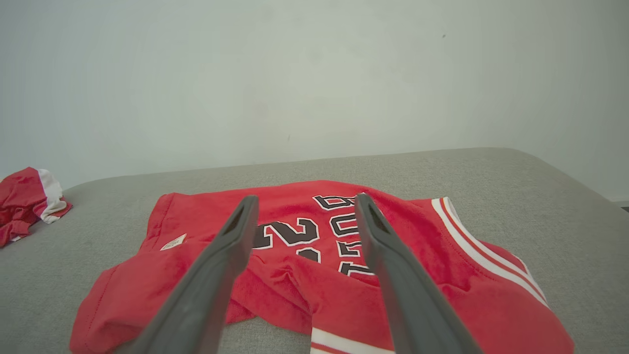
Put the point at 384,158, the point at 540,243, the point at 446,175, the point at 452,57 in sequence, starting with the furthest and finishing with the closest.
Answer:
the point at 452,57, the point at 384,158, the point at 446,175, the point at 540,243

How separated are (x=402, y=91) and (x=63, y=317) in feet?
2.271

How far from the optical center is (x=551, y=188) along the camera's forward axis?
0.325 metres

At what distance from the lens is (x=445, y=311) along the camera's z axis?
61mm

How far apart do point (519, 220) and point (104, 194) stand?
2.210 ft

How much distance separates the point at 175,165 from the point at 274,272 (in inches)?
26.82

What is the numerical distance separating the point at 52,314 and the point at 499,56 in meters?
0.861

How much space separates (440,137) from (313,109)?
335mm

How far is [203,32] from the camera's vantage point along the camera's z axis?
547 millimetres

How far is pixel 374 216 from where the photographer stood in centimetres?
9.8

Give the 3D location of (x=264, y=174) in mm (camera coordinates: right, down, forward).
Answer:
(-96, -41, 448)

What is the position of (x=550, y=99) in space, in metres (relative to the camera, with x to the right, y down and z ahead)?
(0.556, -0.230, 0.544)

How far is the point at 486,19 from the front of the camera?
485 mm

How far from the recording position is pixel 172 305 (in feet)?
0.199

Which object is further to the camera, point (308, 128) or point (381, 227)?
point (308, 128)

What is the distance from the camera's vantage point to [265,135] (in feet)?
2.162

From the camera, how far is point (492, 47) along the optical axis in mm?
509

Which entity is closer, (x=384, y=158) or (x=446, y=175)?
(x=446, y=175)

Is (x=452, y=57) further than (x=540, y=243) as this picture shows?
Yes

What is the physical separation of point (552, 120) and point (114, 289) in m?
0.890

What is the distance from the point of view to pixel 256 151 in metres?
0.686

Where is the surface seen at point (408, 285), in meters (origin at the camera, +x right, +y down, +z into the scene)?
(0.027, 0.026, 0.069)

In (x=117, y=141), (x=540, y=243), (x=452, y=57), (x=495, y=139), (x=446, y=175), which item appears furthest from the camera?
(x=117, y=141)
